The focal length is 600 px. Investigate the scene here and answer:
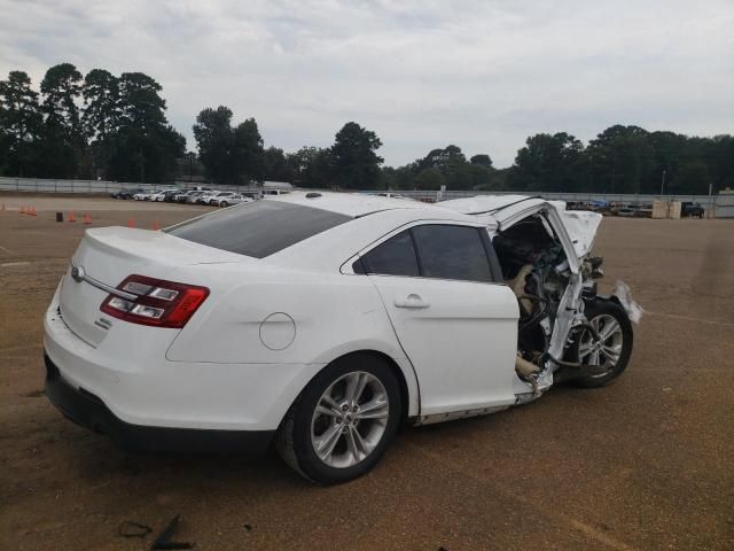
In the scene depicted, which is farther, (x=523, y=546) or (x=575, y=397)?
(x=575, y=397)

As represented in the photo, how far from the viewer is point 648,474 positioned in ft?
12.0

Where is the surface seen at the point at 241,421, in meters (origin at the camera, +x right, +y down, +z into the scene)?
(-0.61, 0.71, 2.90)

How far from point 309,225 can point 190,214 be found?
115ft

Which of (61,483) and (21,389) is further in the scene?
(21,389)

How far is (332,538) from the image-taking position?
2.84 m

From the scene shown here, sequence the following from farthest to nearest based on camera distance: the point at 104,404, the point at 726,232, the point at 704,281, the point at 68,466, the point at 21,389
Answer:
the point at 726,232, the point at 704,281, the point at 21,389, the point at 68,466, the point at 104,404

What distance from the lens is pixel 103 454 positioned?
357 centimetres

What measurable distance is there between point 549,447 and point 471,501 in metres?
1.00

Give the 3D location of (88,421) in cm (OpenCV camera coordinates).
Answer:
(-136, 71, 292)

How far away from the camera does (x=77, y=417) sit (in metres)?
2.98

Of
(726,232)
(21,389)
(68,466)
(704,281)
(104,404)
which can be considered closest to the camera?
(104,404)

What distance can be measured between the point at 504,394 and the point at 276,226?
189cm

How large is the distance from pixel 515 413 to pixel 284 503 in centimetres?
217

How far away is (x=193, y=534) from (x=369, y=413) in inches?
43.6

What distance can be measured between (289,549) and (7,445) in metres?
2.01

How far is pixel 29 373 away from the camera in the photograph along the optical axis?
16.2 ft

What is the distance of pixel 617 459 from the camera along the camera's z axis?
386 cm

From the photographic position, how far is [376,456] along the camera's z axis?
347 centimetres

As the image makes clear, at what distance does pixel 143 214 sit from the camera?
34.3m

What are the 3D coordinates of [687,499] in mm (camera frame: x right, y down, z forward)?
(1805, 1263, 3369)

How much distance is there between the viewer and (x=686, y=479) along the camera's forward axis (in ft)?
11.9

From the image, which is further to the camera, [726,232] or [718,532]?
[726,232]
